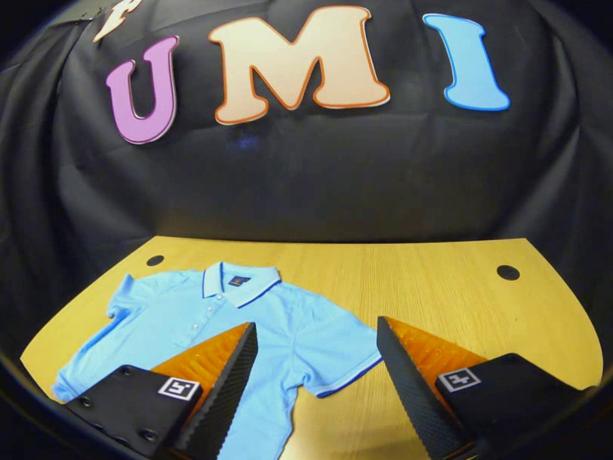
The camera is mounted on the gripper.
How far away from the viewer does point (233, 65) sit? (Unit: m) I'd say 0.389 metres.
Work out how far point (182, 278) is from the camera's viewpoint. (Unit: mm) 497 millimetres or so.
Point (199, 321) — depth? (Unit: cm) 37.6 centimetres or so.
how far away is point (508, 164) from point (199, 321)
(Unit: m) It's about 0.771 metres.
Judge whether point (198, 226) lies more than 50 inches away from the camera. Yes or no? No
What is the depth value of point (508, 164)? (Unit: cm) 41.1 centimetres from the camera.
